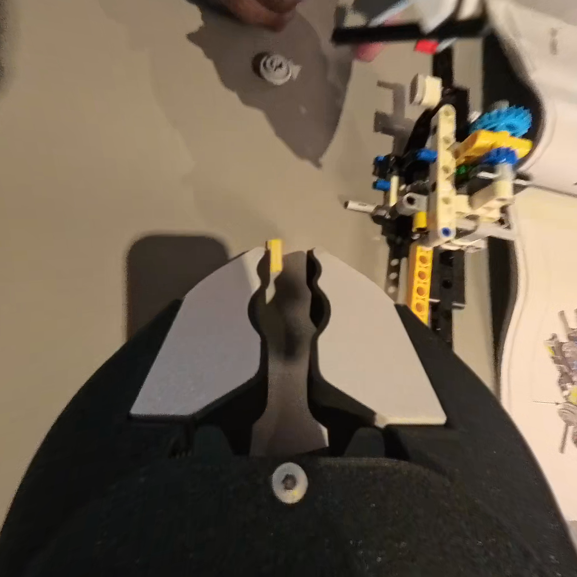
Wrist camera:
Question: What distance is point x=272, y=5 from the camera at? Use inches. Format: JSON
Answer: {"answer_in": 5.7}

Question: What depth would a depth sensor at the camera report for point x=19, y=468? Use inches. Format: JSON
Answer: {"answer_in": 4.9}

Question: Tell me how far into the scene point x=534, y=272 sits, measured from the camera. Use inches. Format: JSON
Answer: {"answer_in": 6.6}

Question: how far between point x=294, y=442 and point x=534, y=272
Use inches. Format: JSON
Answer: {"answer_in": 6.2}

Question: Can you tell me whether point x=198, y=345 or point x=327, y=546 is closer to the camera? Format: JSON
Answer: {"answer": "point x=327, y=546"}

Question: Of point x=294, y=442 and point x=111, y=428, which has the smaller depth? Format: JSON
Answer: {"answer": "point x=111, y=428"}

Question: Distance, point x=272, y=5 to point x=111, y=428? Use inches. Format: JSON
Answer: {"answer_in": 7.5}

